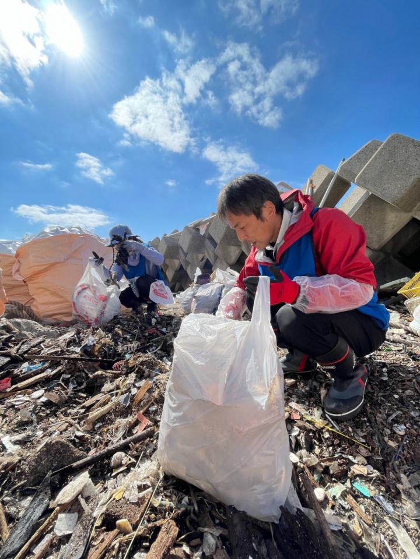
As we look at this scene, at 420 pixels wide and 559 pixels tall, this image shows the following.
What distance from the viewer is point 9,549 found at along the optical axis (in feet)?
3.21

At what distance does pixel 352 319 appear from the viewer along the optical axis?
5.08 ft

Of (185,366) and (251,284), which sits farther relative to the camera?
(251,284)

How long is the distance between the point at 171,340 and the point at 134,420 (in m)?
1.52

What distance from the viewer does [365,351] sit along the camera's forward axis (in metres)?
1.65

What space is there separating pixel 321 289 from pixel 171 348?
2057mm

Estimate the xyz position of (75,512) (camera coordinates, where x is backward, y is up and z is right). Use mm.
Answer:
(-1070, -1023, -590)

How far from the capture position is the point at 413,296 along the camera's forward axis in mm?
2670

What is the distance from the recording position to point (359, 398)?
1548mm

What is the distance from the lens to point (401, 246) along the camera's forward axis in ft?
10.8

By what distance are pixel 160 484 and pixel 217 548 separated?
339mm

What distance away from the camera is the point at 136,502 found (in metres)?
1.04

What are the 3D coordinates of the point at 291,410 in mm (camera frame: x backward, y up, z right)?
(-1647, -889, 550)

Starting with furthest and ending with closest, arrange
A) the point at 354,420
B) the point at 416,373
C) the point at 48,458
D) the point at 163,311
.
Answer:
the point at 163,311
the point at 416,373
the point at 354,420
the point at 48,458

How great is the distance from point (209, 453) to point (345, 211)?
3.34 metres

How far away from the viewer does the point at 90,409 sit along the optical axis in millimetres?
1805

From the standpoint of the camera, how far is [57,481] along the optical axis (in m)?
1.21

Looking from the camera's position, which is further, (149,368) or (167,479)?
(149,368)

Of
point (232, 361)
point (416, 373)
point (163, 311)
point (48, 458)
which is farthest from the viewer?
point (163, 311)

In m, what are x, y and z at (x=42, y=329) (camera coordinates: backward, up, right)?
(-3.78, -0.78, -2.60)

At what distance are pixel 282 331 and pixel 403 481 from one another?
0.93 metres

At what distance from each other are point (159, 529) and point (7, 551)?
0.62 metres

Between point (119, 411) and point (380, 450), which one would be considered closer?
point (380, 450)
